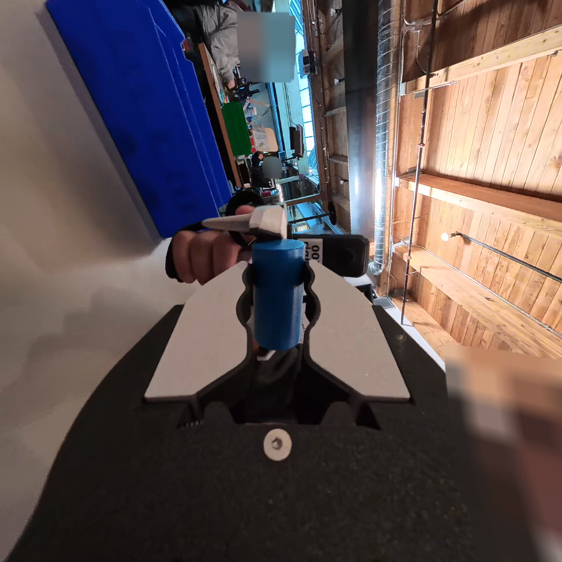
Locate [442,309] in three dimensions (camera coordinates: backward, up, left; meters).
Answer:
(-4.047, -0.495, -2.776)

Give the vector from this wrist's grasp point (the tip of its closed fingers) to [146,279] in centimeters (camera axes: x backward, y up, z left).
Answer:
(-16.7, -0.7, 17.6)

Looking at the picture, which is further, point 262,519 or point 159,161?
point 159,161

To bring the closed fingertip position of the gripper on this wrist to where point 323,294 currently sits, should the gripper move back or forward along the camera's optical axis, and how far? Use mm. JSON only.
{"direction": "back", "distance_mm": 44}

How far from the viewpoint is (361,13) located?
3.007 m

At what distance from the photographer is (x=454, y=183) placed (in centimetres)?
312.3

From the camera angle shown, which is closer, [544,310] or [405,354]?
[405,354]

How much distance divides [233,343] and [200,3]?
2.450m

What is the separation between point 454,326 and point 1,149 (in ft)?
15.841

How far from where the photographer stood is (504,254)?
2.717 metres

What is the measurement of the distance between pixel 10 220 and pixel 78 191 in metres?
0.080

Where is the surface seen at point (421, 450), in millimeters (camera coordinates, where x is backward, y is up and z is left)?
(-51, -37, -31)

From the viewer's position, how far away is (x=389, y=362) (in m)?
0.071

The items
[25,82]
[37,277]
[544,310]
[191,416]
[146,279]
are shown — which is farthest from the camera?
[544,310]

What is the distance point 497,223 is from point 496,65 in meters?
1.543

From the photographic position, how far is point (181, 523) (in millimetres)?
39

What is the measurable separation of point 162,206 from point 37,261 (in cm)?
20.0

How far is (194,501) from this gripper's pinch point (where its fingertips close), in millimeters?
113

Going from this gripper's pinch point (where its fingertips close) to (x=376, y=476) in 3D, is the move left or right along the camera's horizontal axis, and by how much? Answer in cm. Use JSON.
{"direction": "right", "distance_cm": 1.9}

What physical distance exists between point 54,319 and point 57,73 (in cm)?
25.1

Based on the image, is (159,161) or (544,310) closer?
(159,161)

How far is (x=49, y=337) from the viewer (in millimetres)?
173

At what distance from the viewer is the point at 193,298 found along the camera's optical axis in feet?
0.316

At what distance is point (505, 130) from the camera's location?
2.441 meters

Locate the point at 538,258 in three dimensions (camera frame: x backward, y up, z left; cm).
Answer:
(-241.5, 22.6, -263.9)

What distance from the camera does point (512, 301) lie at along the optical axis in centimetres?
281.0

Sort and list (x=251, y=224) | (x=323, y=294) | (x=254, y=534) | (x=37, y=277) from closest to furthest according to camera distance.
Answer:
(x=254, y=534), (x=323, y=294), (x=251, y=224), (x=37, y=277)
